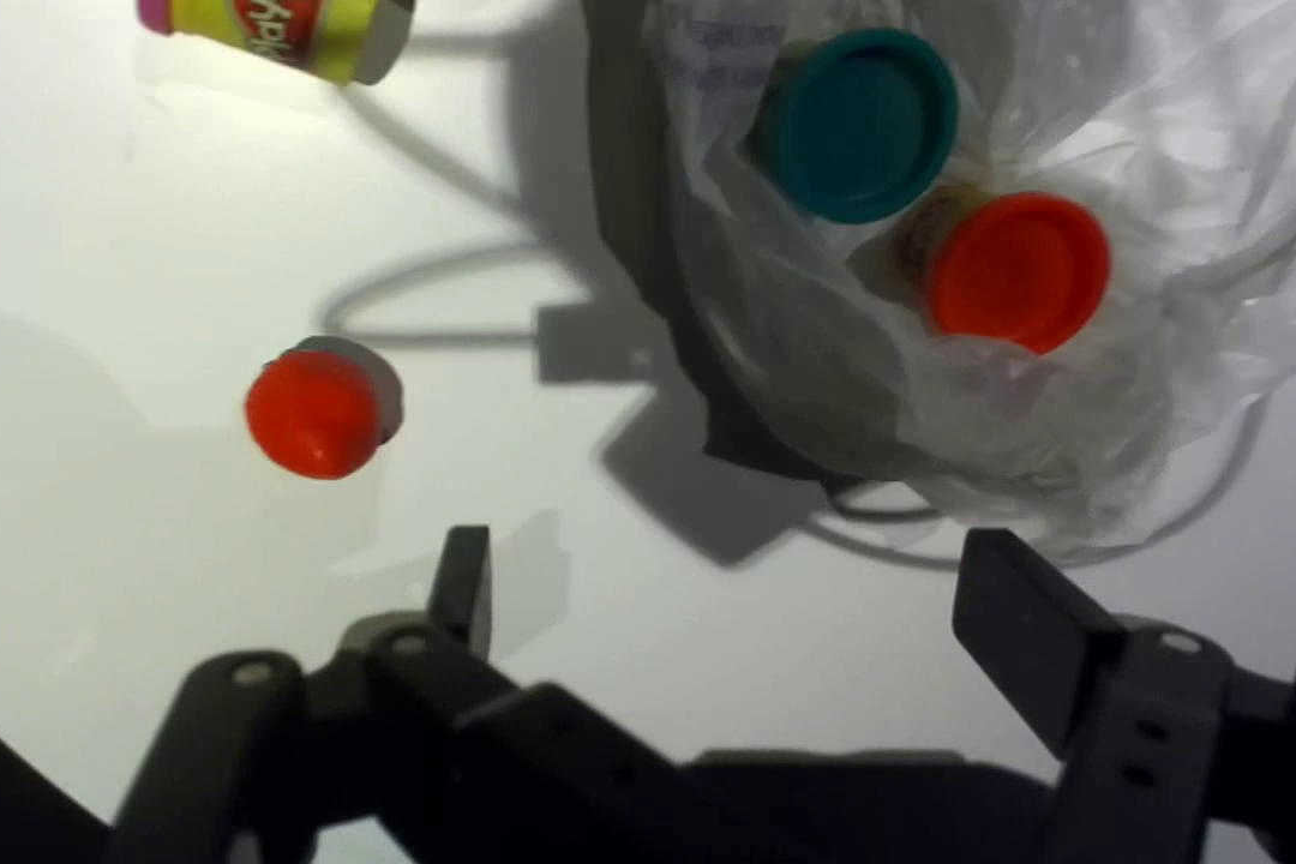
Would a gripper entering from the left border of the photo reach the orange lid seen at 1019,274 sooner than one entering from the right border?
Answer:
no
Would the orange lid appear on the left or right if this photo were shown unmirrored?
Answer:
right
For someone standing behind the camera and looking the same way, is the teal-lidded pot seen at 853,136 to their left or right?
Answer:
right
